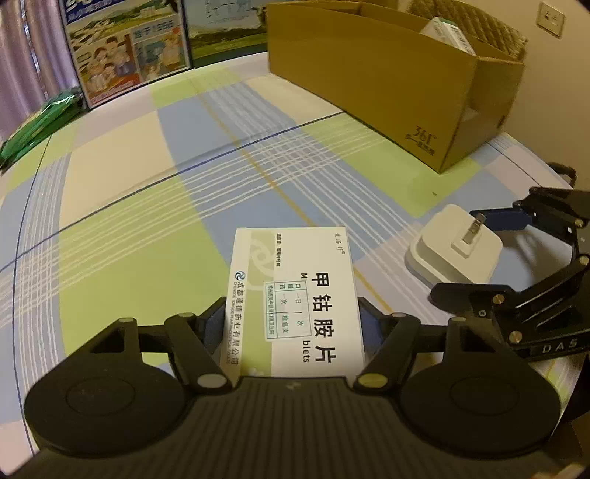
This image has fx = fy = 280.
1. Could you estimate how far the medicine box located at (295, 295) is from the camera, in cm? Reply in plain English.
The camera is 13.9 cm from the medicine box located at (295, 295).
2. How much distance lies between the medicine box located at (295, 295) and the bench located at (148, 206), point to point, in cm? Reply in plain English.
16.7 cm
3. dist the surface at (417, 196) to the surface at (453, 336), in cm? Reply in plain English.
17.9 cm
4. Figure out the depth difference between the bench located at (148, 206) and the closer surface at (453, 336)
(Unit: cm) Reply in plain English.
It's 15.0 cm farther away.
5. Depth-wise, the surface at (325, 172) or the surface at (412, 223): which comes first? Reply in plain English.
Closer: the surface at (412, 223)
6. Does the surface at (453, 95) lie farther from the camera than the surface at (461, 282)?
yes
